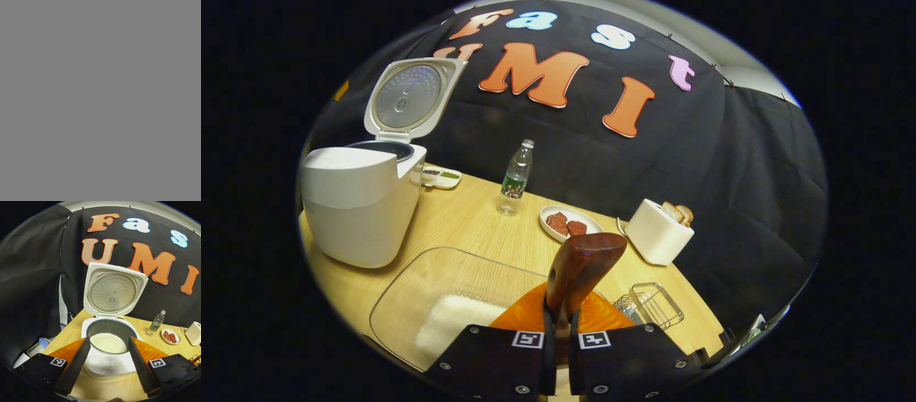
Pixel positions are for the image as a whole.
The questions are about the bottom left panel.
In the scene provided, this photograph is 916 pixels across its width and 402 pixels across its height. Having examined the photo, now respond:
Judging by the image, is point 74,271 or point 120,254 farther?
point 74,271

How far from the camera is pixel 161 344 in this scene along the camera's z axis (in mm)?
431

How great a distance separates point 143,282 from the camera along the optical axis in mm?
318

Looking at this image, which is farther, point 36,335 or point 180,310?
point 36,335

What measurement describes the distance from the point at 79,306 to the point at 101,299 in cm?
72.8

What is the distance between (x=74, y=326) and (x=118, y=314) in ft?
1.010

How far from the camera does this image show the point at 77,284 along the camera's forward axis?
89.5 cm

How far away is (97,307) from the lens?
41.3 cm

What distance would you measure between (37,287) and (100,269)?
59.1 cm

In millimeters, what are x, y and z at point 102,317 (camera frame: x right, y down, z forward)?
(8, 90, 443)

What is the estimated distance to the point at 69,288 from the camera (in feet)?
3.062

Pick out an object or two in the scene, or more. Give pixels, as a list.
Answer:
- rice cooker (109, 346)

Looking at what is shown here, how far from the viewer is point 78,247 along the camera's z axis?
2.243 feet

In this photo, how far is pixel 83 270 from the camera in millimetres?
780

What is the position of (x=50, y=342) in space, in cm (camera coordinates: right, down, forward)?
(-66.8, 59.1, 91.3)

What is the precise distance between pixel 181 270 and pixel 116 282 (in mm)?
613

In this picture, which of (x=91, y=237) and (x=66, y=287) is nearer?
(x=91, y=237)

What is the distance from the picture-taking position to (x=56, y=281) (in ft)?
2.679
